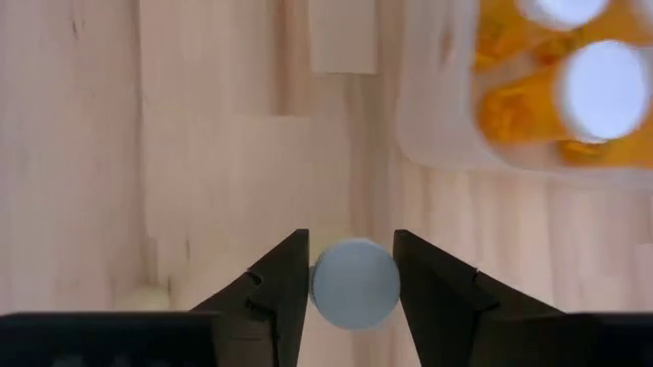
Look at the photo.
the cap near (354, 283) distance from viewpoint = 8.5cm.
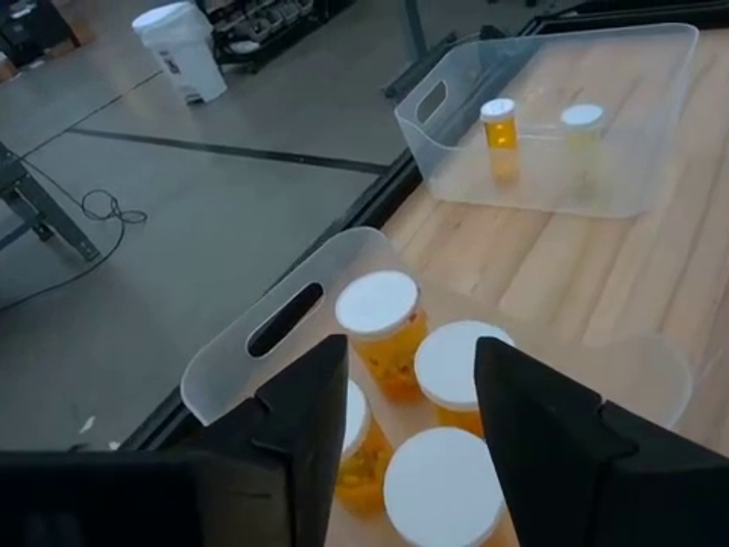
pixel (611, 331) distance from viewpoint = 28.8cm.
